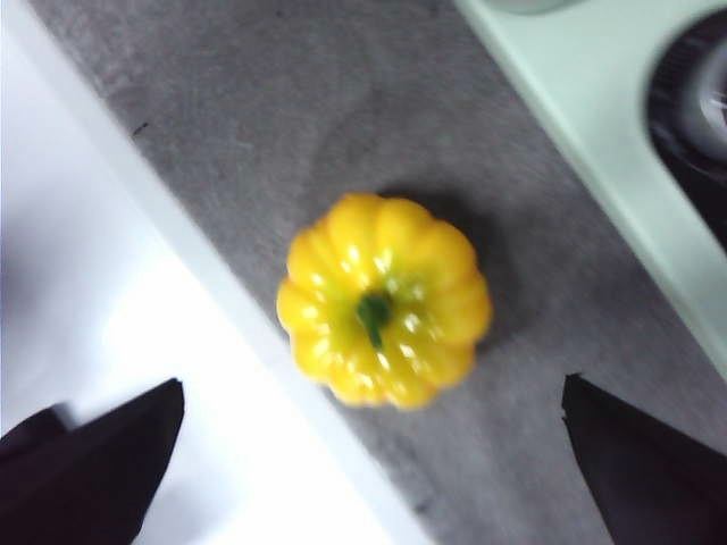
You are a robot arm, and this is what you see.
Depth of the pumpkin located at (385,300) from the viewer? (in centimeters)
17.7 cm
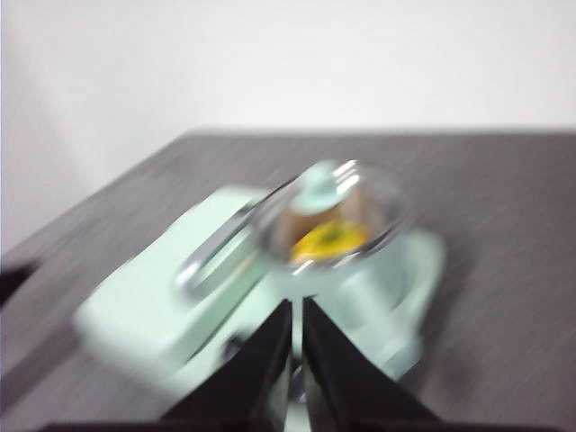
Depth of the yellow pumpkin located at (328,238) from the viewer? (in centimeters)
42.8 cm
